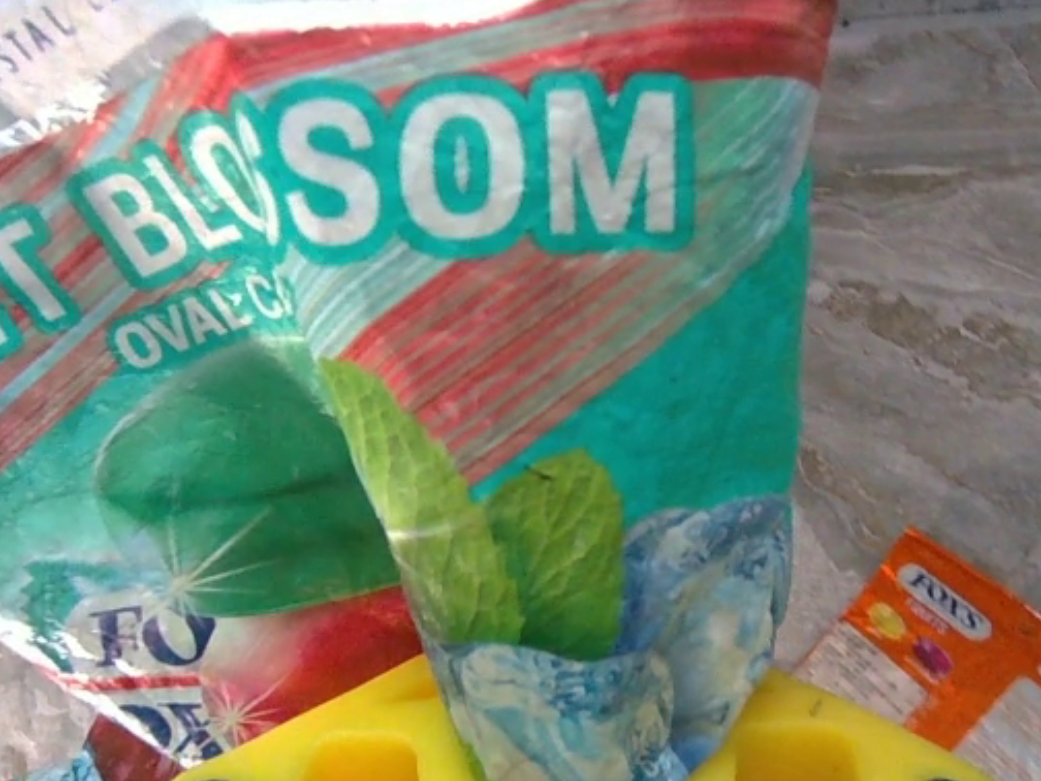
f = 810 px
Where the orange packet is the reference, is the green snack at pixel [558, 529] right or left of it in the photo? Left
Which is it for the green snack to reach the orange packet: farther from the camera, or closer to it? Farther
Quick one: in the image, is the green snack down or up from the orange packet? Up
